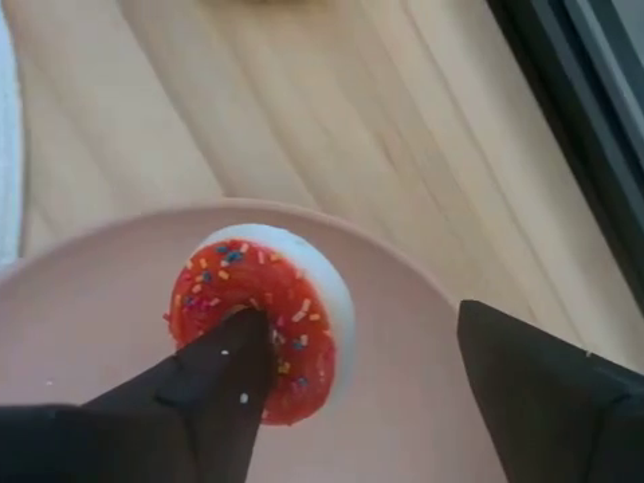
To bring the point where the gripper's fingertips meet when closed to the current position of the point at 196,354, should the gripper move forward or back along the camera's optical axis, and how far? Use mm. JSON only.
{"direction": "back", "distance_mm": 35}

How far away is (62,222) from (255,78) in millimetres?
82

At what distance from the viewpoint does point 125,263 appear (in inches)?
5.84

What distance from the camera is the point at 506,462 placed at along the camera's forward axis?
0.084m

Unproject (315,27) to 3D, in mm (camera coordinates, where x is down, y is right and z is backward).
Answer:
(-80, -2, -163)

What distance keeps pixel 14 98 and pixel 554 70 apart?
19.3cm

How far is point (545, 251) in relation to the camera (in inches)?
7.03

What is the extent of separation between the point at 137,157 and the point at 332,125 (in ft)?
0.228

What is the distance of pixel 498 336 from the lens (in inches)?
3.39

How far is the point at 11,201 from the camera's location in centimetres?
14.2

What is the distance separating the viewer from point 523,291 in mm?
176

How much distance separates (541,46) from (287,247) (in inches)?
5.47

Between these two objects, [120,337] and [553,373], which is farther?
[120,337]

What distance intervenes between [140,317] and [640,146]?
0.650 ft

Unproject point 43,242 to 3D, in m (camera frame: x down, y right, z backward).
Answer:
(0.000, -0.091, -0.145)

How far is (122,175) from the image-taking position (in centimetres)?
14.9

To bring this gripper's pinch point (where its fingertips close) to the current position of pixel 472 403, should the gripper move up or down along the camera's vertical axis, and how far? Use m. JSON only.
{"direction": "down", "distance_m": 0.044}

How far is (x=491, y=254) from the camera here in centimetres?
17.4

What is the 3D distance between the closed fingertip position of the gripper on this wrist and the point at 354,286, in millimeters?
49

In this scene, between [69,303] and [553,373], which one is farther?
[69,303]

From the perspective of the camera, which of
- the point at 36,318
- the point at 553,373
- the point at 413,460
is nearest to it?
the point at 553,373

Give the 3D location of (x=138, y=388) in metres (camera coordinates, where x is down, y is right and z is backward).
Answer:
(0.021, -0.026, -0.062)

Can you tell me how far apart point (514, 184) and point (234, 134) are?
11.3 cm

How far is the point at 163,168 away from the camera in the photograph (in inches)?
5.98

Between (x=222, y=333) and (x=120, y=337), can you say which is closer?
(x=222, y=333)

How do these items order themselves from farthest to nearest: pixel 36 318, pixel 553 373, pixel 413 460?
1. pixel 413 460
2. pixel 36 318
3. pixel 553 373

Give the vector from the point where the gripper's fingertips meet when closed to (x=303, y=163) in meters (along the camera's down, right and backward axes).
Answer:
(-0.048, -0.020, -0.052)
